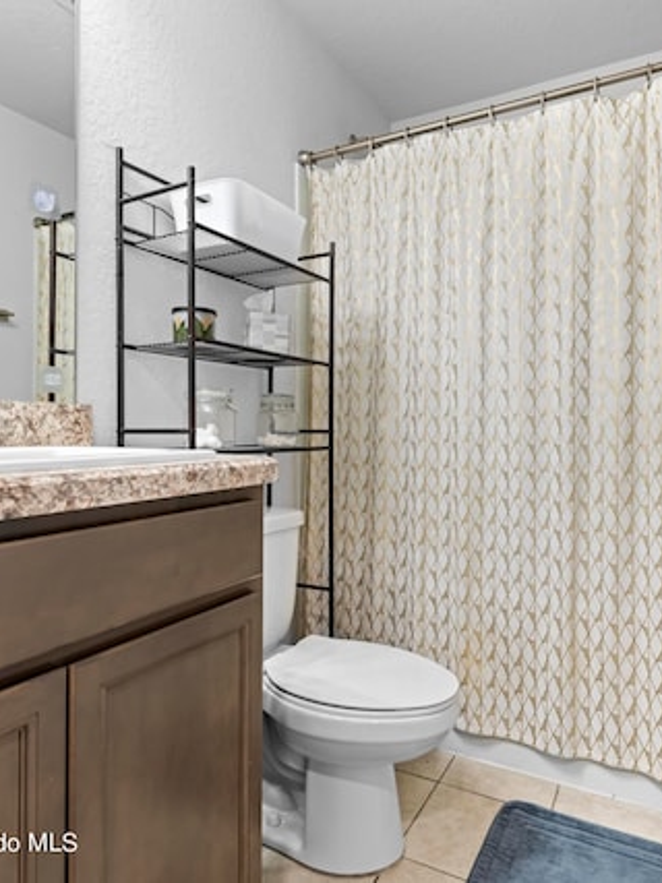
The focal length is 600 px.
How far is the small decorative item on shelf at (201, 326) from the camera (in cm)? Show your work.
Endpoints: (171, 324), (216, 324)
Physical size ~ 11.4 cm
Apparent size = 216 - 171 = 45 px
Distance = focal length * physical size / apparent size = 600 * 11.4 / 45 = 152.0 cm
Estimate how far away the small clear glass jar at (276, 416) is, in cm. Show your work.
Endpoints: (279, 392), (279, 446)
Physical size ~ 16.6 cm
Apparent size = 446 - 392 = 54 px
Distance = focal length * physical size / apparent size = 600 * 16.6 / 54 = 184.4 cm
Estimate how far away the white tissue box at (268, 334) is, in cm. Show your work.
Endpoints: (247, 333), (290, 333)
Physical size ~ 12.6 cm
Apparent size = 290 - 247 = 43 px
Distance = focal length * physical size / apparent size = 600 * 12.6 / 43 = 175.8 cm
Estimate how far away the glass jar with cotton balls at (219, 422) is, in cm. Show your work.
Endpoints: (216, 389), (216, 448)
Physical size ~ 16.0 cm
Apparent size = 448 - 389 = 59 px
Distance = focal length * physical size / apparent size = 600 * 16.0 / 59 = 162.7 cm
